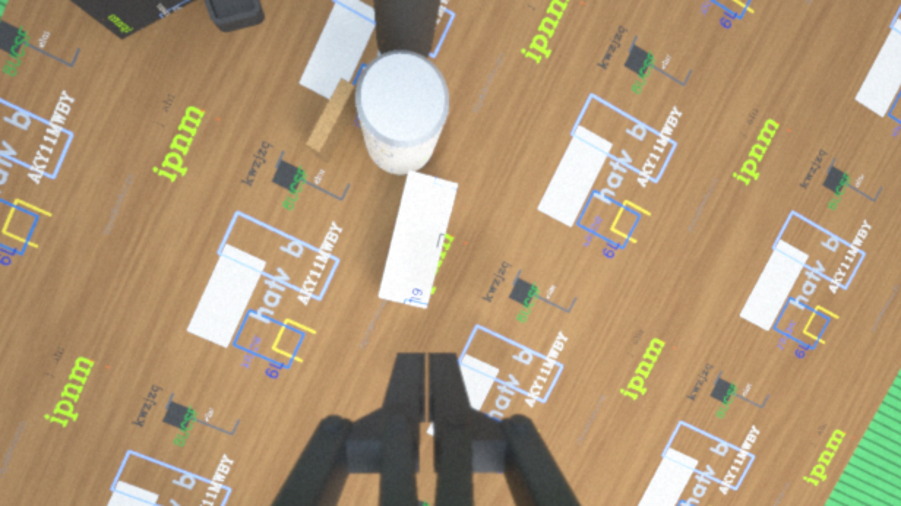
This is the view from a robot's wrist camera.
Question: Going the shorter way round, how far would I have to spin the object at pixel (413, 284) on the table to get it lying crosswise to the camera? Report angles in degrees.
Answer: 76

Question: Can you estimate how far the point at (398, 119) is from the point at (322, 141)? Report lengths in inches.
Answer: 3.8

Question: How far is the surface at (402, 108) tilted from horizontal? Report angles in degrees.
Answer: 0

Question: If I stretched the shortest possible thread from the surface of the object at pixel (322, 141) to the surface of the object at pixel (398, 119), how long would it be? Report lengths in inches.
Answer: 0.7

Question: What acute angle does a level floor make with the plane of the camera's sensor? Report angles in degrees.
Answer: 8

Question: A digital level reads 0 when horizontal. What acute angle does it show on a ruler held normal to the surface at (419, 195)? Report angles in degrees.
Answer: 90

